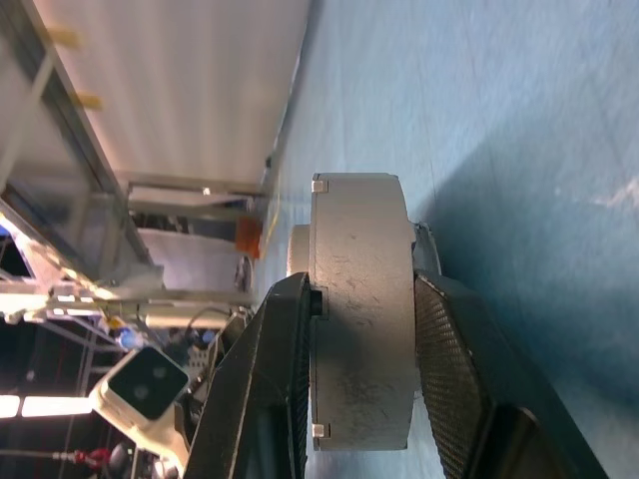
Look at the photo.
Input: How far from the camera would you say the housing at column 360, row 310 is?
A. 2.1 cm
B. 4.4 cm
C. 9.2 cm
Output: C
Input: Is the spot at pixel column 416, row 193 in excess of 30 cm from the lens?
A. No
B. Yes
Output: A
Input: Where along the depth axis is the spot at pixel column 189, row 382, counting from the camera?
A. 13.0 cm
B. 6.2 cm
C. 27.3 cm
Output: C
